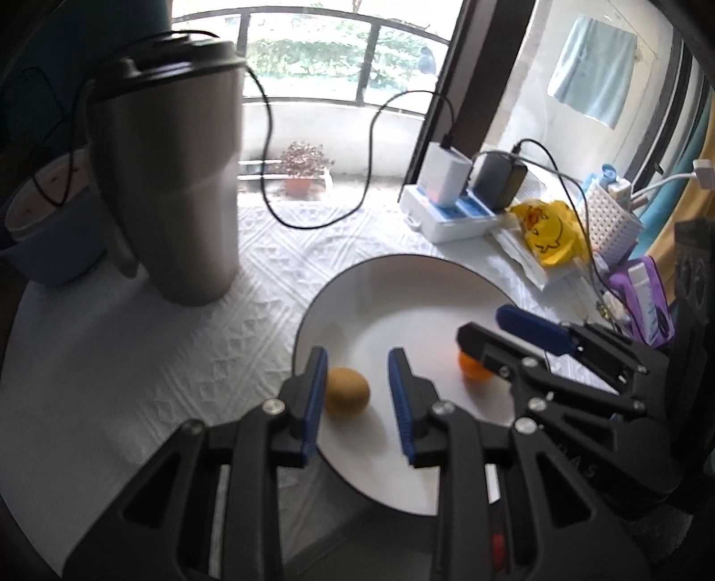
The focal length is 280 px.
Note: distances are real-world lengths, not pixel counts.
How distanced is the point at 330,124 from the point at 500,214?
1.512m

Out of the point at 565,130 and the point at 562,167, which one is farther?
the point at 562,167

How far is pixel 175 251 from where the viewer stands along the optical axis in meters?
0.132

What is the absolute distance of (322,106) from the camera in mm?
1381

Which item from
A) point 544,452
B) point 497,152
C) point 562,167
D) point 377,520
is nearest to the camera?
point 544,452

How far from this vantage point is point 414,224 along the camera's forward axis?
27.8 centimetres

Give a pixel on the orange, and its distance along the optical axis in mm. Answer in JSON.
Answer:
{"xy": [473, 371], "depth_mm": 156}

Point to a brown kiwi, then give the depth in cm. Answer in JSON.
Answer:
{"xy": [346, 392], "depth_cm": 13.1}

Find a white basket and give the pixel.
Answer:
(610,219)

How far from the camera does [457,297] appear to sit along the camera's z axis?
20.5 centimetres

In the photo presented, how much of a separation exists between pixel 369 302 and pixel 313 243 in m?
0.082

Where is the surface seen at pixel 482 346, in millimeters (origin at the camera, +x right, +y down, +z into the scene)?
(68, 30, 132)

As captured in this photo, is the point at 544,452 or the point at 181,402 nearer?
the point at 544,452

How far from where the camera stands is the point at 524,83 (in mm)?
1264

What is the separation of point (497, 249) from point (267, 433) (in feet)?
0.986

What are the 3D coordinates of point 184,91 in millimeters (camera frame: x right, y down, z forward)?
(-67, -77, 70)

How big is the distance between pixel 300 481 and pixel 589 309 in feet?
1.191

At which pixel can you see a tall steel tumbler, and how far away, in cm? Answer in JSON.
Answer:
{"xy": [174, 178], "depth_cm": 10.0}

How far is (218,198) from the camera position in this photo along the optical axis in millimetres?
129

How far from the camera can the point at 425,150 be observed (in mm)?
359

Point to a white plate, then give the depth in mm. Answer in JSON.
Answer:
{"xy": [402, 286], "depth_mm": 200}

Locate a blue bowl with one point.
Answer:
(40,233)

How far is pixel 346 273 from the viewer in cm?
17.9
